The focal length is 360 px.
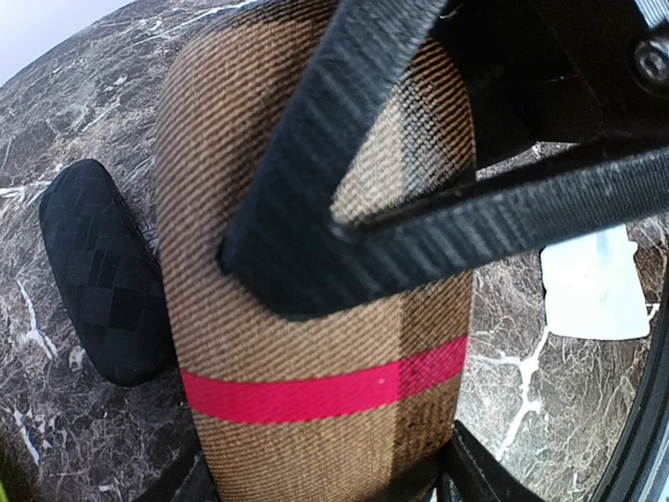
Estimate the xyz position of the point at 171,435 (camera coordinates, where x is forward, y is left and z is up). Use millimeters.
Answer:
(170, 86, -102)

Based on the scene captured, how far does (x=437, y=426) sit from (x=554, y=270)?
22.4 cm

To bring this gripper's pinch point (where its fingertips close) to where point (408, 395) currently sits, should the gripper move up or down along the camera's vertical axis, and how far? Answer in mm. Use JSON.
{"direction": "up", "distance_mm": 27}

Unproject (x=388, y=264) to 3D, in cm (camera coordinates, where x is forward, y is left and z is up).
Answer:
(4.5, -0.8, -0.1)

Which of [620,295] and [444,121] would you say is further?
[620,295]

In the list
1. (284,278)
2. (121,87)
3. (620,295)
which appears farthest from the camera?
(121,87)

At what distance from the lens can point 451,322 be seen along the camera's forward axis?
65mm

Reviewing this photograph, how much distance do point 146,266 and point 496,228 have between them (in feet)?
0.59

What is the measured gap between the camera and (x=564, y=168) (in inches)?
1.51

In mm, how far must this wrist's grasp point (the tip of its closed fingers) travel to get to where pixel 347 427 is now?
38

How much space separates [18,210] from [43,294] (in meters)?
0.09

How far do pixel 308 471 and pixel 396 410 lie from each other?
0.85 inches

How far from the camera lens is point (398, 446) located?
6.6 cm

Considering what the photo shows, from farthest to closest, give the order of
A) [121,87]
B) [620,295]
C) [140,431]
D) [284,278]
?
[121,87], [620,295], [140,431], [284,278]

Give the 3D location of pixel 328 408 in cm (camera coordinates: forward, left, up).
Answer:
(6.0, -0.1, -2.8)

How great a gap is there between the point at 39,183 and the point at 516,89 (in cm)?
32.5

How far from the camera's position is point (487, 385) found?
198 mm

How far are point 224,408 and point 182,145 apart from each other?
0.05m

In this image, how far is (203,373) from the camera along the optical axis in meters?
0.06

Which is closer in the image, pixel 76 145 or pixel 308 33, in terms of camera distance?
pixel 308 33

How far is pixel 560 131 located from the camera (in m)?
0.08

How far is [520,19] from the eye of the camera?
2.42 inches

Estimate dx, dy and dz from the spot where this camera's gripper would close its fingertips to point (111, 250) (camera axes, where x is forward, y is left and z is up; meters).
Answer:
(0.081, 0.120, 0.055)

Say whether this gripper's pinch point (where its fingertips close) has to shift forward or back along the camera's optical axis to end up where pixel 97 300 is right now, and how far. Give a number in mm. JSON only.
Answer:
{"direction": "forward", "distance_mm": 71}

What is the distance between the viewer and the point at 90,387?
0.572 feet

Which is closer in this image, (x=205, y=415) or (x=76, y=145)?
(x=205, y=415)

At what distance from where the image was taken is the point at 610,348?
21.3 centimetres
